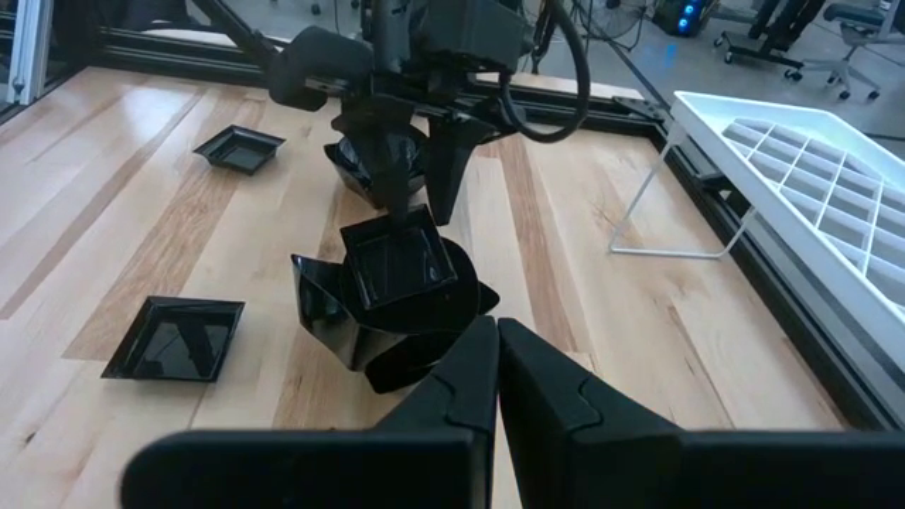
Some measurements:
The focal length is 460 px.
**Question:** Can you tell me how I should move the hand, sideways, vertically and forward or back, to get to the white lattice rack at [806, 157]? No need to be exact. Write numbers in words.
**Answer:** Twenty-three centimetres right, one centimetre up and twenty-two centimetres forward

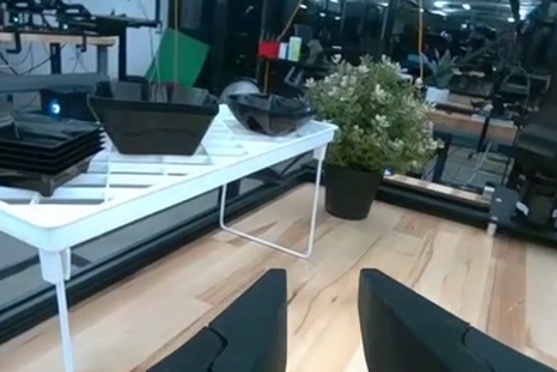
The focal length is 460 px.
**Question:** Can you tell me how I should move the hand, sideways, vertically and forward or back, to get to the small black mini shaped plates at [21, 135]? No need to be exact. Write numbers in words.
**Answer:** Fifteen centimetres left, one centimetre up and fifteen centimetres forward

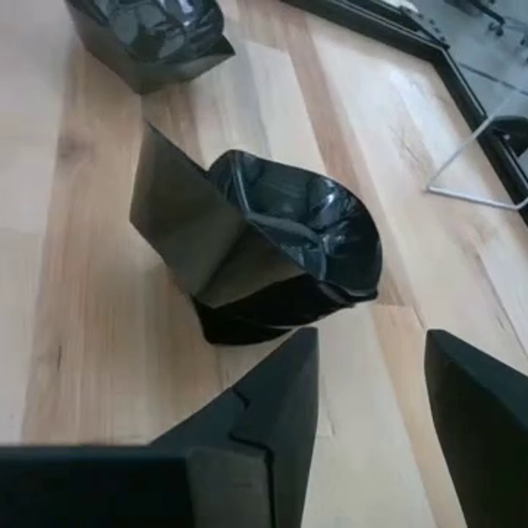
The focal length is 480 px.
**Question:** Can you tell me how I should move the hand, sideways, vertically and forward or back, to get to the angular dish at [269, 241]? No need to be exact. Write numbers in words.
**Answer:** Three centimetres left, one centimetre up and six centimetres forward

